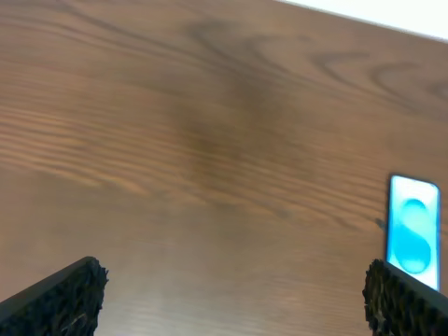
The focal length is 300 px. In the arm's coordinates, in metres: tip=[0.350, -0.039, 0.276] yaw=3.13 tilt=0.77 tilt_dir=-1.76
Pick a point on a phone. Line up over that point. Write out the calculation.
Phone: at (414, 194)
Spot straight below the gripper: (196, 264)
Offset right in the picture ≈ 0.297 m
Offset up in the picture ≈ 0.094 m
Picture right, in the arm's axes = (cos(yaw), sin(yaw)) = (cos(3.13), sin(3.13)) = (-1.000, 0.012)
Picture up, in the arm's axes = (-sin(yaw), cos(yaw)) = (-0.012, -1.000)
Move = offset right * picture right + offset up * picture up = 0.297 * (-1.000, 0.012) + 0.094 * (-0.012, -1.000) = (-0.298, -0.090) m
New position = tip + move = (0.350, -0.039) + (-0.298, -0.090) = (0.052, -0.129) m
Distance to move = sqrt((-0.298)^2 + (-0.090)^2) = 0.311 m
Lined up before moving (within 0.02 m)? 0.311 >= 0.02, so no
